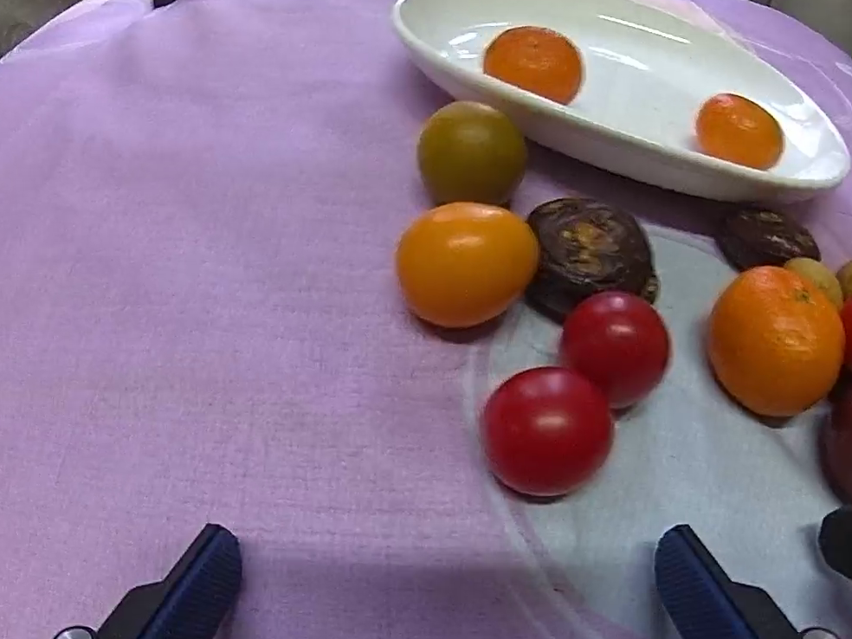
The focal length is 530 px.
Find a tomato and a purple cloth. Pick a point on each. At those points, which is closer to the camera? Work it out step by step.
Tomato: at (548, 424), depth ≈ 11.2 cm
Purple cloth: at (110, 315), depth ≈ 14.5 cm
Depths: 11.2 < 14.5
Closer: tomato
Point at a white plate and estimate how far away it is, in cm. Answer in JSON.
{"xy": [654, 65], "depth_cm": 27.9}
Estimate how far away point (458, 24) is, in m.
0.260
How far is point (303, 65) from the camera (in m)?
0.242
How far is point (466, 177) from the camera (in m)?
0.165
